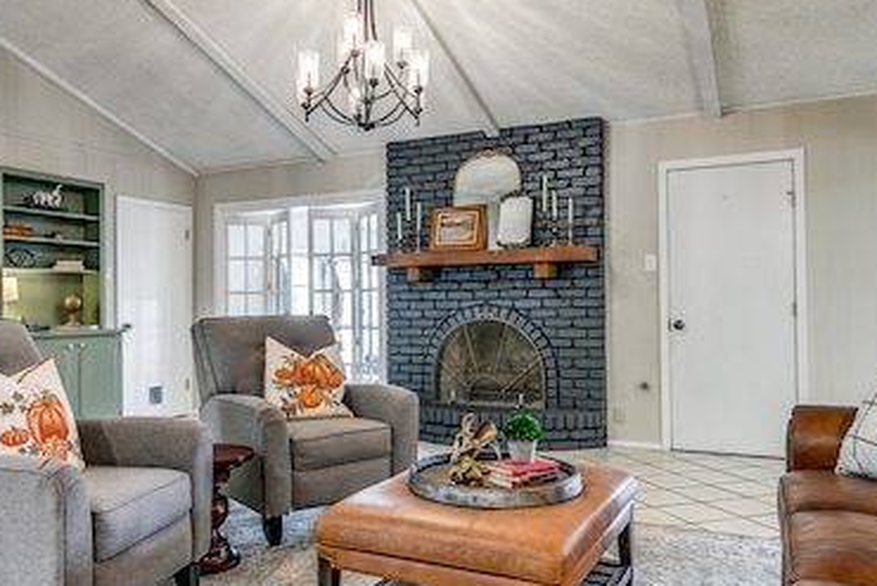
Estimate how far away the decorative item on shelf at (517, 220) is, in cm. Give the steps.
Opposite edges: (517, 193), (513, 247)
Physical size ~ 37.0 cm
Apparent size = sqrt((517 - 513)**2 + (247 - 193)**2) = 54 px
Focal length ~ 720 px
Distance = focal length * physical size / apparent size = 720 * 37.0 / 54 = 493.3 cm
